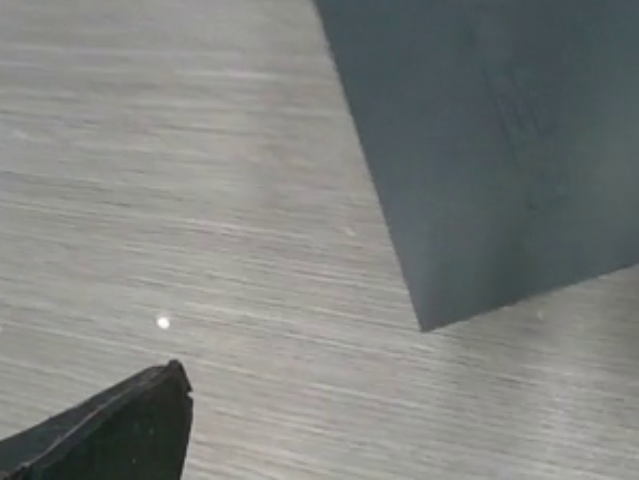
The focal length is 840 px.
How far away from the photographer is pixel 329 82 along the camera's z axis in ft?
0.949

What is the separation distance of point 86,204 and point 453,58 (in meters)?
0.159

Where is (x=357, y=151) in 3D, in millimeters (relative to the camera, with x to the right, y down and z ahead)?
(13, -30, 285)

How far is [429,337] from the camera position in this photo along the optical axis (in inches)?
10.78

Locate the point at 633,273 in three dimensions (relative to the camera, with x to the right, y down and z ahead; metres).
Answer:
(0.095, 0.010, 0.245)

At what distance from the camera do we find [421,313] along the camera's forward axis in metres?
0.251

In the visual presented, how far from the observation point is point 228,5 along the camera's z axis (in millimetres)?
306

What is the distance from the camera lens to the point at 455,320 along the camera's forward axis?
24.5 cm

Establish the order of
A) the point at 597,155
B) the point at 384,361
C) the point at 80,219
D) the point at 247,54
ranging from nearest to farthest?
the point at 597,155 → the point at 384,361 → the point at 247,54 → the point at 80,219

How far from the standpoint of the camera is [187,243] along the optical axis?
31.5 cm

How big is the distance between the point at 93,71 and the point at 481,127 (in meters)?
0.161

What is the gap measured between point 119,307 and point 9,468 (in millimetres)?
235

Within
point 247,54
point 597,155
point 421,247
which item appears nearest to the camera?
point 597,155

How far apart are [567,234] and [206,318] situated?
0.139m

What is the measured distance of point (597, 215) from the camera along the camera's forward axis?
0.228m

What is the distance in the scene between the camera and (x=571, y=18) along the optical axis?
0.231 m

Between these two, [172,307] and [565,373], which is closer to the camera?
[565,373]

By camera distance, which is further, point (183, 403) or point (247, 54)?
point (247, 54)

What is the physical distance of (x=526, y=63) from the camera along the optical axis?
0.237m

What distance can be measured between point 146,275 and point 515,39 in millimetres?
162

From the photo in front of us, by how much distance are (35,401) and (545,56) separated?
9.39 inches

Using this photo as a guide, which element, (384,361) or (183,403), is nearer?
(183,403)

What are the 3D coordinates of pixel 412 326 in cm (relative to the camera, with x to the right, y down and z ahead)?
(3.1, 2.9, 27.6)
